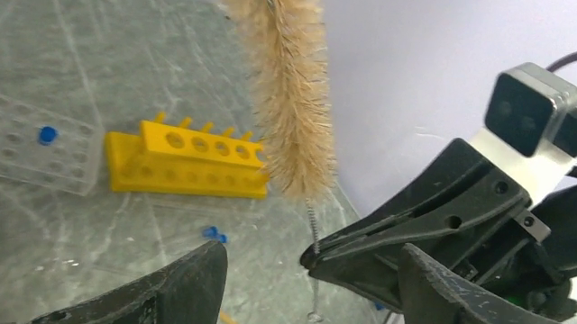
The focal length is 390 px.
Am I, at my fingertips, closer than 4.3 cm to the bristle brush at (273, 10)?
no

